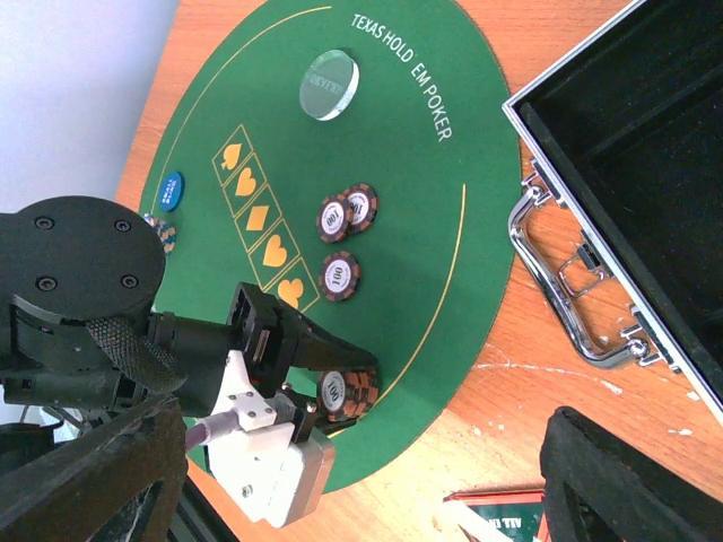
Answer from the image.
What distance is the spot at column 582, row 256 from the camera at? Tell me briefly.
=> Roughly 22.7 cm from the viewpoint.
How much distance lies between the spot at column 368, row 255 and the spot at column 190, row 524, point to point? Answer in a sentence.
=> That's roughly 31.5 cm.
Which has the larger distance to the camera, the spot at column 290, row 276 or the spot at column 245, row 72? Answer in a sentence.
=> My answer is the spot at column 245, row 72.
